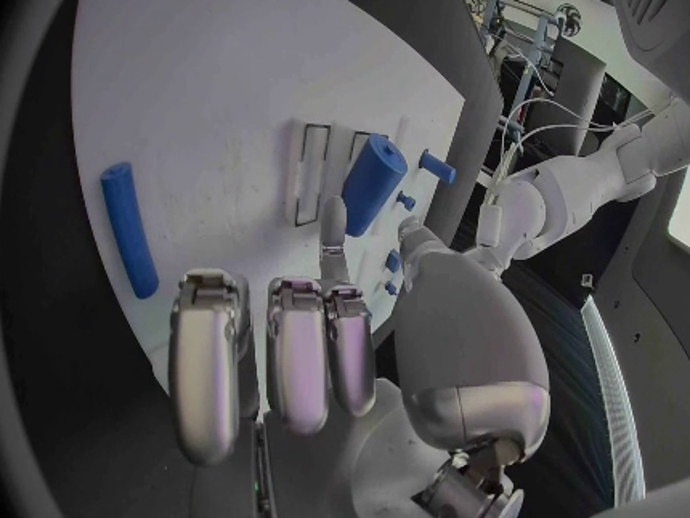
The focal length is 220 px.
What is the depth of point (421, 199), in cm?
31.2
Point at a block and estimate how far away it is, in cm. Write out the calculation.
Location: (371, 183)
Edges: (349, 175), (387, 196)
Size in pixels = √((387 - 349)² + (196 - 175)²) = 43 px
Physical size ≈ 3.0 cm
Distance = focal length × physical size / size in pixels = 220 × 3.0 / 43 = 15.3 cm
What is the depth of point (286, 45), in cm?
8.9
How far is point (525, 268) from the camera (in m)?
2.300
